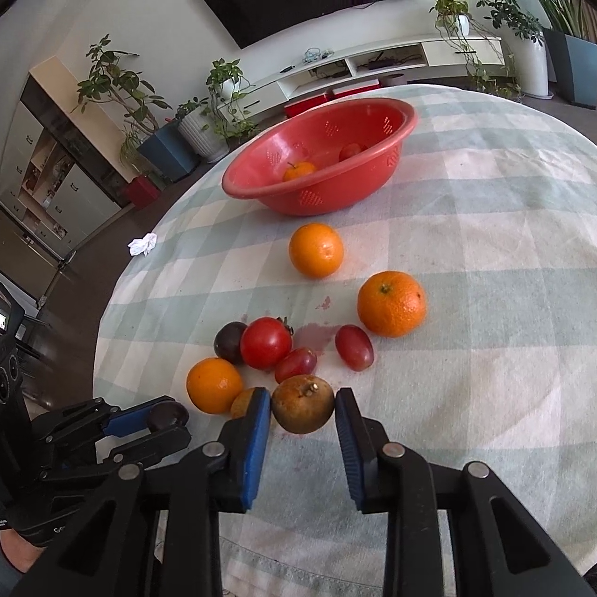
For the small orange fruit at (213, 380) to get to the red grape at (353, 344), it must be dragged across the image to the right.
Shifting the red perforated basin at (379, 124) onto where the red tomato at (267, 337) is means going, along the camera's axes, 0.10 m to the left, 0.22 m down and 0.08 m back.
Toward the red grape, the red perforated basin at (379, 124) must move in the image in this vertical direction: down.
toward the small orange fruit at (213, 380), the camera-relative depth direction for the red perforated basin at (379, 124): closer
